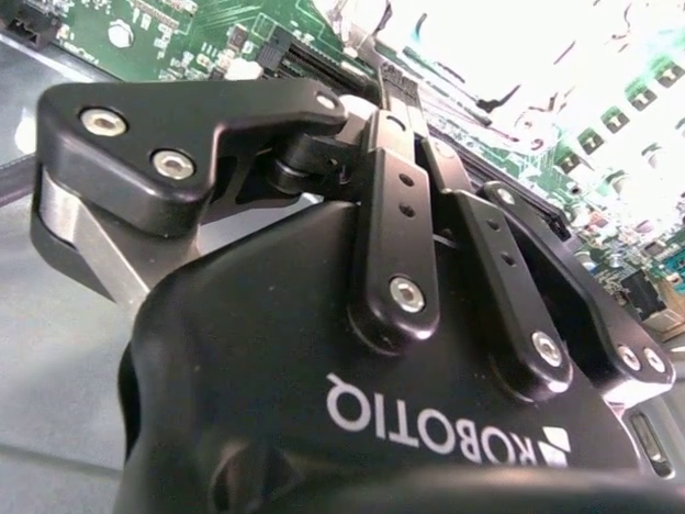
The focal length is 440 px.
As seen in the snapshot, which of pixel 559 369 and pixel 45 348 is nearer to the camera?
pixel 559 369

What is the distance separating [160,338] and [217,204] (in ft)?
0.164

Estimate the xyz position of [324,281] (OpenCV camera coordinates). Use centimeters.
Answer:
(-0.3, 0.4, 6.9)

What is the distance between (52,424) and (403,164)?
0.089 meters

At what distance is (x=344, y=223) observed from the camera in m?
0.082

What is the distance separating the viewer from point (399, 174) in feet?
0.303

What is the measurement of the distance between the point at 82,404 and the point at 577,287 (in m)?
0.107

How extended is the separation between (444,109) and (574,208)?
0.257ft

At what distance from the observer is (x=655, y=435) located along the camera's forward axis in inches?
6.83

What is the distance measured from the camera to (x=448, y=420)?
2.33 inches

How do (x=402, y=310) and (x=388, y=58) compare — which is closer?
(x=402, y=310)

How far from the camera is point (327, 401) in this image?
0.054m

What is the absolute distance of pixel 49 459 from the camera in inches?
3.19

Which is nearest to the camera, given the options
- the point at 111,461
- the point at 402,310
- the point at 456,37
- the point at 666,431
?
the point at 402,310

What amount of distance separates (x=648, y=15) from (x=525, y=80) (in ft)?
0.125

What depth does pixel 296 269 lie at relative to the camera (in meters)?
0.069

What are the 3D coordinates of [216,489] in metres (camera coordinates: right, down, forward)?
(-0.013, 0.023, 0.043)

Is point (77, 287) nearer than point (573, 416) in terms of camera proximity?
No

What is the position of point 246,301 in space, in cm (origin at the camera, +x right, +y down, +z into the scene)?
(-1.3, 0.6, 6.0)

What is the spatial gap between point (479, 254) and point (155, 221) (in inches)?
2.29

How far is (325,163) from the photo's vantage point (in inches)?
4.15

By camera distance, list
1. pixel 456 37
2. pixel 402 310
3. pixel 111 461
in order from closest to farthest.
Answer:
pixel 402 310 < pixel 111 461 < pixel 456 37

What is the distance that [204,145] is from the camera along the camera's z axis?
0.075 meters
